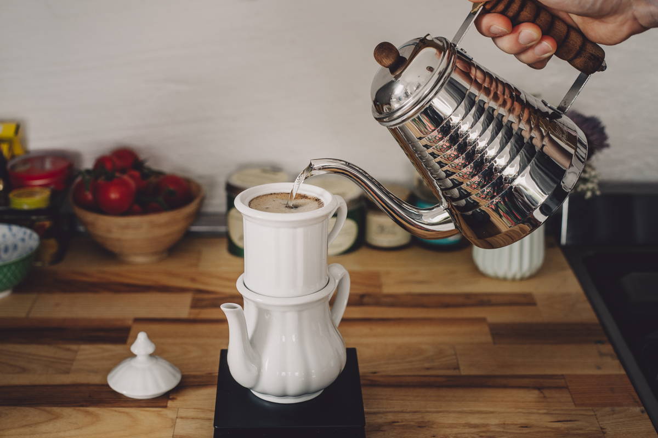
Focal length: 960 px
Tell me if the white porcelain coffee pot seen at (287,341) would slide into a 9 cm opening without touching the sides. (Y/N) N
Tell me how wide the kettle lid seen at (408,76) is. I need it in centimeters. 9.2 cm
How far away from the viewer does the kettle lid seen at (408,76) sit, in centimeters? 84.4 cm
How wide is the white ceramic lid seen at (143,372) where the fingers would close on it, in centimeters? 7.4 cm
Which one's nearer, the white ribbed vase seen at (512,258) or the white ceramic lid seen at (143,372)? the white ceramic lid
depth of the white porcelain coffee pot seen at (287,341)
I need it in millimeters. 886 mm
